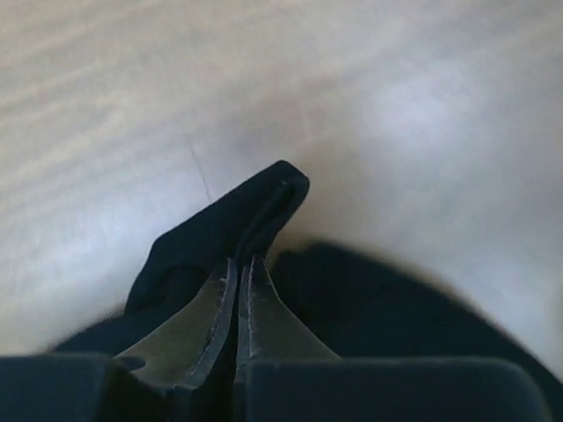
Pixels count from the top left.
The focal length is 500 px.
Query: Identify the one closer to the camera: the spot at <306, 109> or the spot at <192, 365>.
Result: The spot at <192, 365>
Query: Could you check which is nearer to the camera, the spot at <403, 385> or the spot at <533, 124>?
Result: The spot at <403, 385>
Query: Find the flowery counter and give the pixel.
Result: Not found
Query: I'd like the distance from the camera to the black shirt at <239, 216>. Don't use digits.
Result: One hundred ninety-two millimetres
